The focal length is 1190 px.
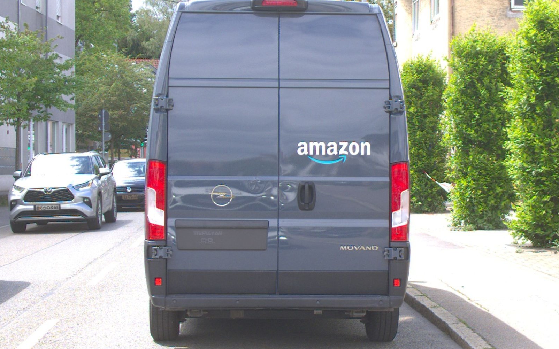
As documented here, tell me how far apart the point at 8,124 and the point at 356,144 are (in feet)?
104

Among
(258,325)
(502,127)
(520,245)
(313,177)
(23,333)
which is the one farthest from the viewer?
(502,127)

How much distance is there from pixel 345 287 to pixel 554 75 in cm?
943

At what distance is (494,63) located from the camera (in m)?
21.7

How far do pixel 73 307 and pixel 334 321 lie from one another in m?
3.56

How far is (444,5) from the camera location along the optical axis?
128ft

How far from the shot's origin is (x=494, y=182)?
2184cm

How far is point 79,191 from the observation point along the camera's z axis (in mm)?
25339

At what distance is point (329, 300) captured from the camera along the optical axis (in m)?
8.72

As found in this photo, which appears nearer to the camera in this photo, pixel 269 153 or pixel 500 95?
pixel 269 153

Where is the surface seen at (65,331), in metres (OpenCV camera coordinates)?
(-1.88, 1.37, 10.47)

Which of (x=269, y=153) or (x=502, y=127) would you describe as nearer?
(x=269, y=153)

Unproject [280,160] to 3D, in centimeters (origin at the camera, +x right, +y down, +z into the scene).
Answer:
(0, -10, 868)

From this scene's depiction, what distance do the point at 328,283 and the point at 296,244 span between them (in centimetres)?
38

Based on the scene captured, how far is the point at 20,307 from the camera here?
1221 cm

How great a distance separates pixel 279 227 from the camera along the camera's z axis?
871 cm

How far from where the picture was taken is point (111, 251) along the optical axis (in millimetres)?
19422

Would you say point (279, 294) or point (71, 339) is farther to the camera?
point (71, 339)

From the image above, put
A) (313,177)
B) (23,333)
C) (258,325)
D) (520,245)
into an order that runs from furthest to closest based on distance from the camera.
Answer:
(520,245) → (23,333) → (258,325) → (313,177)

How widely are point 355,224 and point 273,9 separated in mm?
1682

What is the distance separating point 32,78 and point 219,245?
105ft

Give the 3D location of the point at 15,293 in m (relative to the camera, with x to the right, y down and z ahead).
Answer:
(-3.01, 1.34, 13.57)

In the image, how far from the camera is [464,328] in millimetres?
10237
